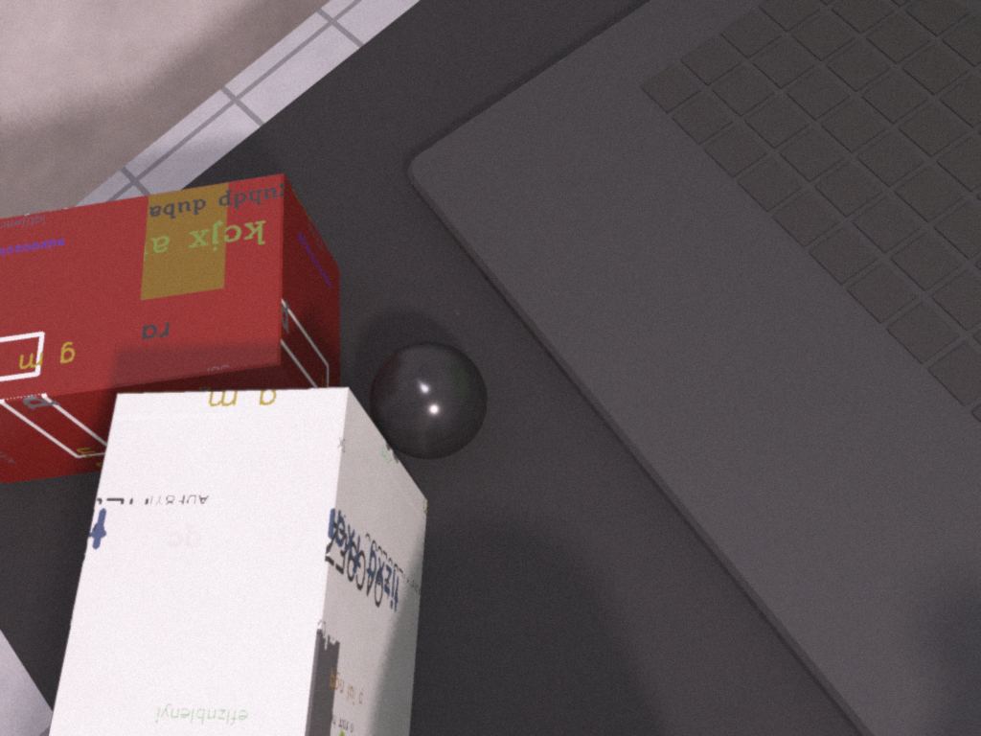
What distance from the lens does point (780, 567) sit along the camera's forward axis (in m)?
0.354

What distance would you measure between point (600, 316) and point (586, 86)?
0.328 ft

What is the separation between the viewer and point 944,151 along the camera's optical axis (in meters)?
0.405

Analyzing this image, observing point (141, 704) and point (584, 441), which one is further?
point (584, 441)

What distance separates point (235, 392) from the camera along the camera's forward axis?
1.030 ft

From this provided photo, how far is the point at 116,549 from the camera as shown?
0.300m

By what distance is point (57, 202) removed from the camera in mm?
772

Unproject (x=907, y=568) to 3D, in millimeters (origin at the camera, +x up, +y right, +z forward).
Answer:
(-60, 126, 347)

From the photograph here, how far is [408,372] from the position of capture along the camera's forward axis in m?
0.374

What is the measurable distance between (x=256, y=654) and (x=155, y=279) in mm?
145

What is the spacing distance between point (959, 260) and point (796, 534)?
112mm

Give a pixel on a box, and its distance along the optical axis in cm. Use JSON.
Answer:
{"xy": [155, 311], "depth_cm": 36.9}

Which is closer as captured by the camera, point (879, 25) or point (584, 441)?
point (584, 441)

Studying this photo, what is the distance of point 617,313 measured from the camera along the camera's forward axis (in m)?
0.401

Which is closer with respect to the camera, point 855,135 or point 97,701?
point 97,701

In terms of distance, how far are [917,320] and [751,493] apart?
0.081 m

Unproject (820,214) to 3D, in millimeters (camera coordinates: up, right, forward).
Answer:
(54, 115, 402)

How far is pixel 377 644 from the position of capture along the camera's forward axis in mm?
331
